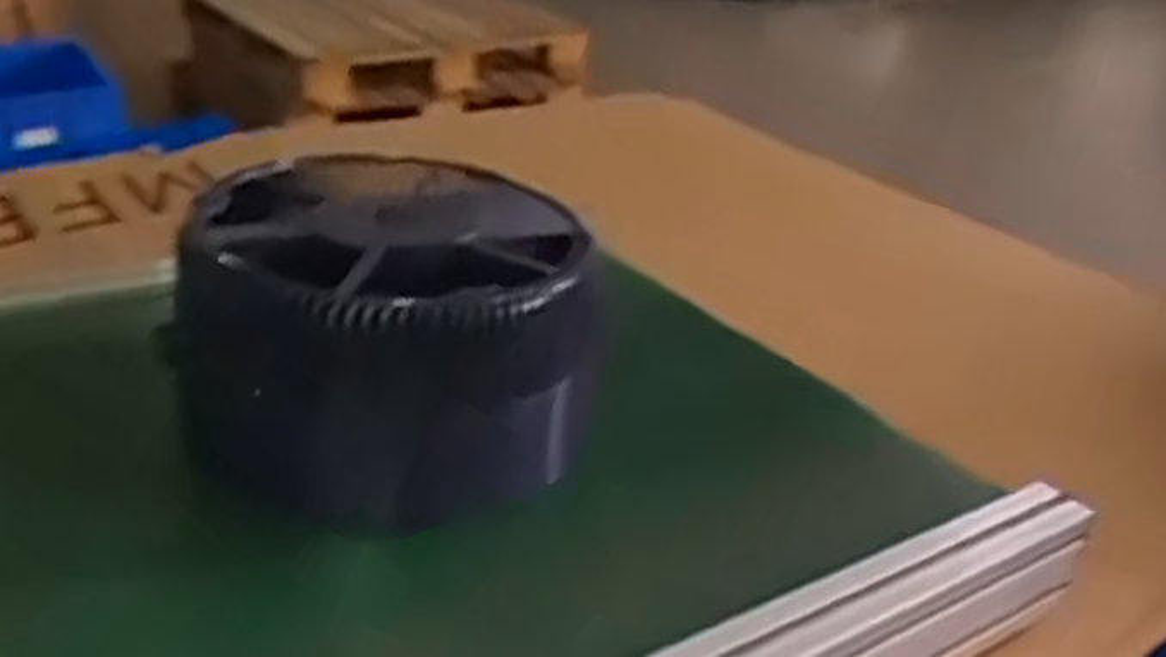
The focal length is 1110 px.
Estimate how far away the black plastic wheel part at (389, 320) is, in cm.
70.1
